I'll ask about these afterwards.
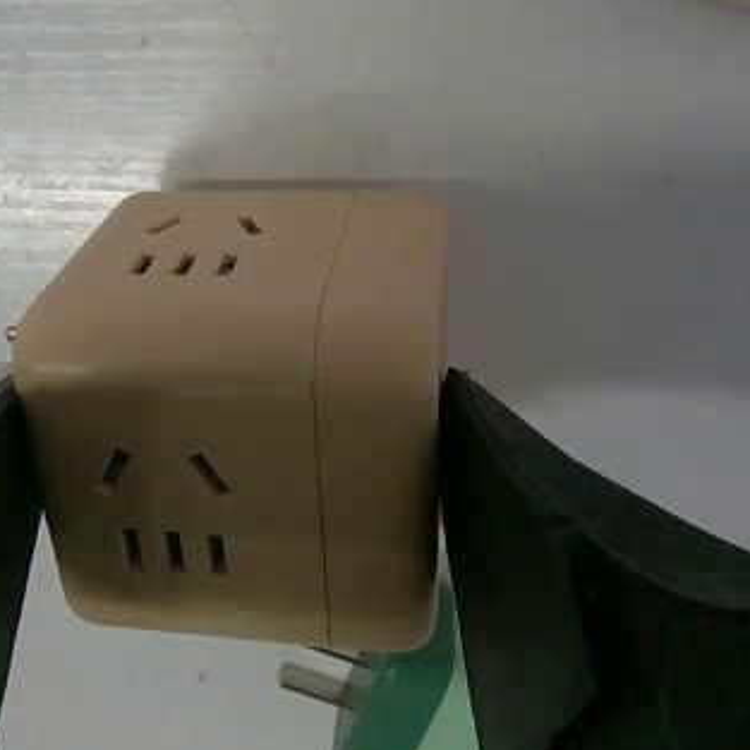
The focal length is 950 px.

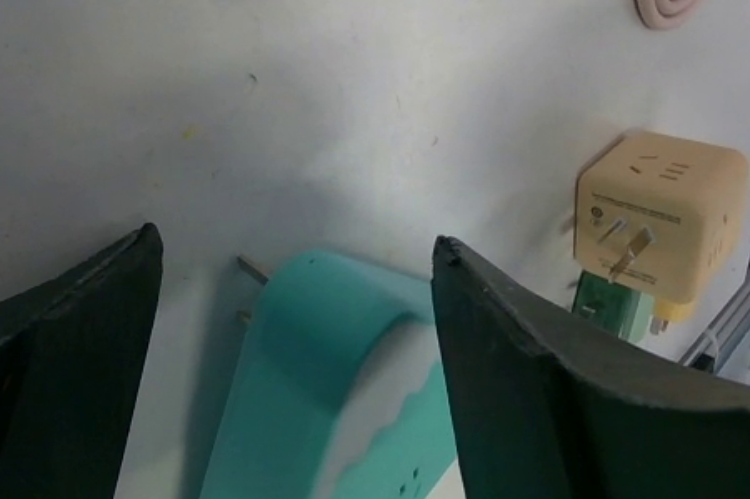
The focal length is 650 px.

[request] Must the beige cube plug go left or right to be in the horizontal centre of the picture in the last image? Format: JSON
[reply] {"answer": "left"}
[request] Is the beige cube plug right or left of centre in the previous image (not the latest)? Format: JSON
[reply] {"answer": "left"}
